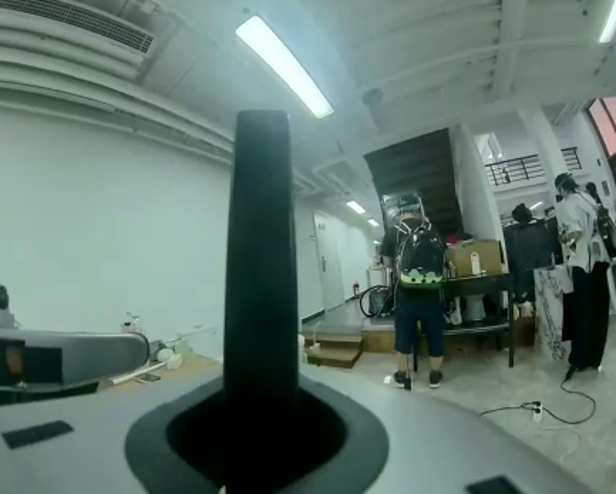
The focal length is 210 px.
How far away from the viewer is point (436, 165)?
3.117 metres

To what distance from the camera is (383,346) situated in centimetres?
251.4

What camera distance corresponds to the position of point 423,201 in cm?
362.0

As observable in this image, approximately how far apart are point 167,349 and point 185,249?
3.295 ft

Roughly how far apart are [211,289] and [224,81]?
1984mm

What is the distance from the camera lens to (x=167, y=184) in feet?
5.558

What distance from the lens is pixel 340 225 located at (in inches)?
225.56

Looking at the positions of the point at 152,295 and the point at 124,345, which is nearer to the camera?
the point at 124,345

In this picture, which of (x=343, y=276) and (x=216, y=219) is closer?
(x=216, y=219)

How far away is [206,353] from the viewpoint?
5.047 ft

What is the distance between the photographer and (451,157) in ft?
9.702

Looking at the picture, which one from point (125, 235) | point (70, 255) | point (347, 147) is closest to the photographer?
point (70, 255)

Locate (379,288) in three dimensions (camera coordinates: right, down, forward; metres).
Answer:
(1.152, 0.647, 3.438)

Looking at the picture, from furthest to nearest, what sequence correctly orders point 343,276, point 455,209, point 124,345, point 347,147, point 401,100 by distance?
point 343,276 → point 455,209 → point 347,147 → point 401,100 → point 124,345

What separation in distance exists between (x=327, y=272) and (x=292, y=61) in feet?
12.296

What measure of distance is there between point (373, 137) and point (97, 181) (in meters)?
3.041

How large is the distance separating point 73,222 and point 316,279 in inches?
142.81

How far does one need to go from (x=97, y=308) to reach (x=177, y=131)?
1799 millimetres

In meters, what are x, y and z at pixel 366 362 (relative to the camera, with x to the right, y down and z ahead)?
(0.712, 1.305, 2.313)

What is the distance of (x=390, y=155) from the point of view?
123.42 inches

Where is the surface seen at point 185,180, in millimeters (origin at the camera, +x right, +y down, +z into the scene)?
(-1202, -700, 1890)

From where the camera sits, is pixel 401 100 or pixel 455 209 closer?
pixel 401 100

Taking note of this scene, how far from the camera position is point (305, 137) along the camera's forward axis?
8.974 feet
